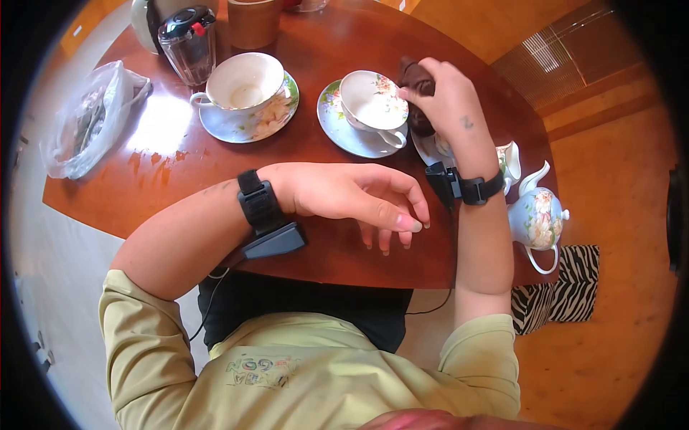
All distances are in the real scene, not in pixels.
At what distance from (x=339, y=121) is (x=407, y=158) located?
12.3 centimetres

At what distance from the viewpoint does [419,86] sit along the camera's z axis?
0.24m

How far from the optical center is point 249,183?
19.8 centimetres

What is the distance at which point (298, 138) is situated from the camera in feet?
0.99

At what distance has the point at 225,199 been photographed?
189 millimetres

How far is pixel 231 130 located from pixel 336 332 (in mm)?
367

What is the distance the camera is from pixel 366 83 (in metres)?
0.29

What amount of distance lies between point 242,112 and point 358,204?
8.93 inches

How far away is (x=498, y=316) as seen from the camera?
243 millimetres

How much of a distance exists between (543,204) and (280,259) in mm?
487

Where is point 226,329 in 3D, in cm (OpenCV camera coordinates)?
(-25.4, 23.0, 37.5)

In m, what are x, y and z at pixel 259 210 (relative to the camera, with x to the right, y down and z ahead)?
(-0.083, -0.009, 0.200)

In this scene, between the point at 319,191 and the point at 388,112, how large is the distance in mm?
202

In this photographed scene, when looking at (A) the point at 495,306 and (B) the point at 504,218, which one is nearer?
(B) the point at 504,218

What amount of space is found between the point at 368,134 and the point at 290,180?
0.17 m

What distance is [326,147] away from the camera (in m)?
0.32

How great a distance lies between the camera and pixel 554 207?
11.45 inches

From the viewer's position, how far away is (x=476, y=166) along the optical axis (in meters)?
0.21

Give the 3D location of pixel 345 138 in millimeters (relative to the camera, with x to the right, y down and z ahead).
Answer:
(-2, -119, 308)
